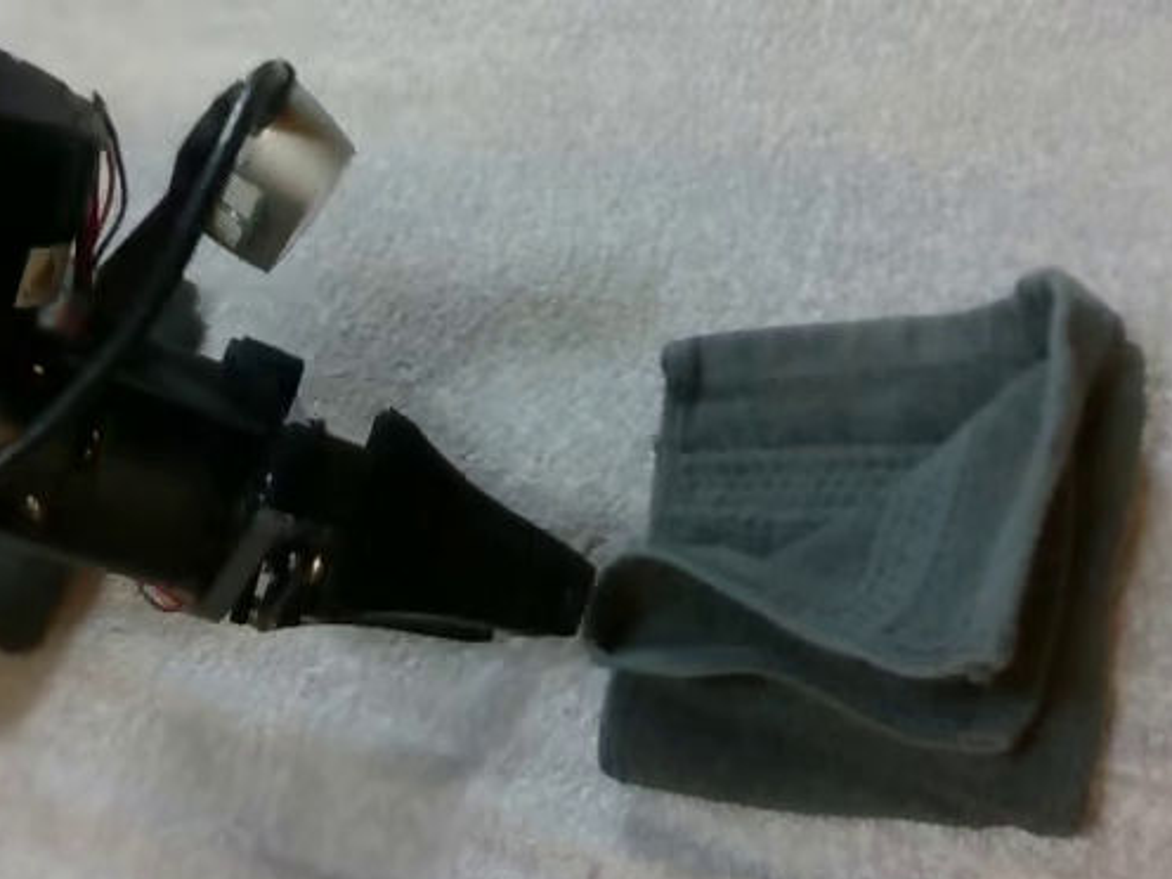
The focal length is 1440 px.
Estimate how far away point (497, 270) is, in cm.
51.3
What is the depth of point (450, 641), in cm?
47.6
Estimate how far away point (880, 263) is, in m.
0.454
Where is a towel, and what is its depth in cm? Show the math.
Location: (856, 620)
Endpoints: (826, 812), (891, 320)
Size in pixels = sqrt((891 - 826)^2 + (812 - 320)^2) = 496 px
Real size ≈ 15.0 cm
Distance = focal length * real size / size in pixels = 1440 * 15.0 / 496 = 43.5 cm
